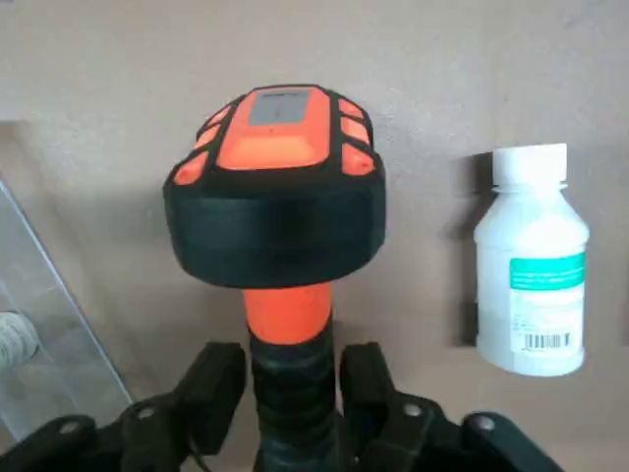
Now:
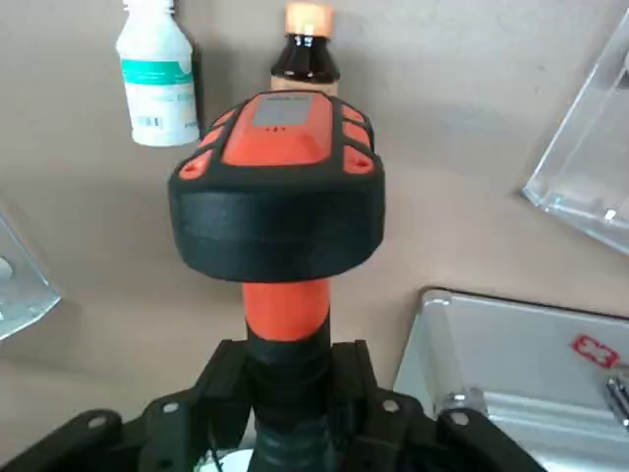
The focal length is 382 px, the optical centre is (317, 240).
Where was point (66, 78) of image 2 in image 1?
[343, 295]
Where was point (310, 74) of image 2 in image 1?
out of view
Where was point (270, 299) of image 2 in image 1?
moved
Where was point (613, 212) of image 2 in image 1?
out of view
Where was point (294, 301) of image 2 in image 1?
moved
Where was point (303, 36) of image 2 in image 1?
out of view
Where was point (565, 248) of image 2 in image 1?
out of view
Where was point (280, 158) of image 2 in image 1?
moved
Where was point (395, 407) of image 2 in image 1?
on the gripper
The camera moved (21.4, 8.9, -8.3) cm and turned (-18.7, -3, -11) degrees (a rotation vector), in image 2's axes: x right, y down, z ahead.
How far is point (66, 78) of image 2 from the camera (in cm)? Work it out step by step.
Same point in image 1: (343, 295)
Lens distortion: small
With the camera's turn undone = (343, 295) rotated by (18.7, 3, 11) degrees = (364, 176)
Parallax in x = 364 − 66 = 298 px
Pixels from centre = 364 − 317 = 47 px
Depth = (focal length × move right − pixels from centre × move ahead) / parallax = (382 × 21.4 − 47 × (-8.3)) / 298 = (8174.8 − (-390.1)) / 298 = 8564.9 / 298 = 28.7 cm
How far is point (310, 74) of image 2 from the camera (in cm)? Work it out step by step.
Same point in image 1: out of view, so can't triangulate
Depth by eye ≈ 22.8 cm
